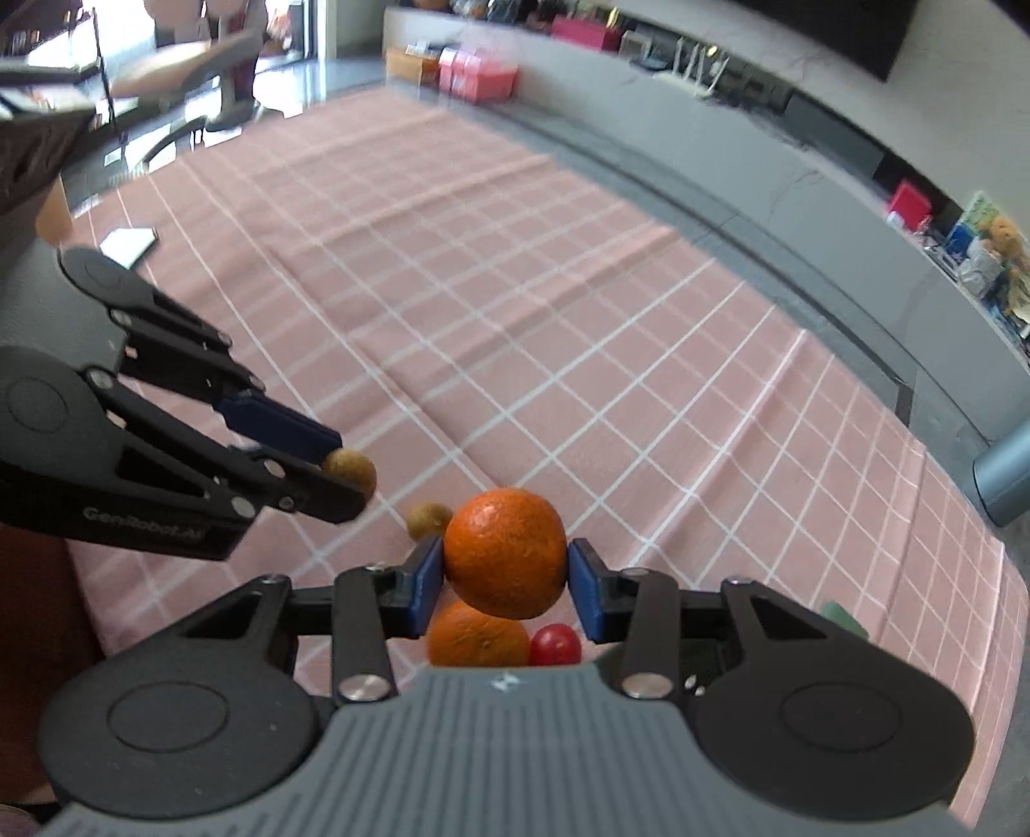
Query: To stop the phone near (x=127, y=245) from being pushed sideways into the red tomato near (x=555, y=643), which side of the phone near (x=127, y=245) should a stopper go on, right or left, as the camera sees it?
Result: right
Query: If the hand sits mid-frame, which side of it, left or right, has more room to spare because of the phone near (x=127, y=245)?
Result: right
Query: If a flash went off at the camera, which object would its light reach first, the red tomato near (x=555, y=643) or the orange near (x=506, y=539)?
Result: the orange
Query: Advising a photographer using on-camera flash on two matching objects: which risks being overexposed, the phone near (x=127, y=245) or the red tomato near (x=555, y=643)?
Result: the red tomato
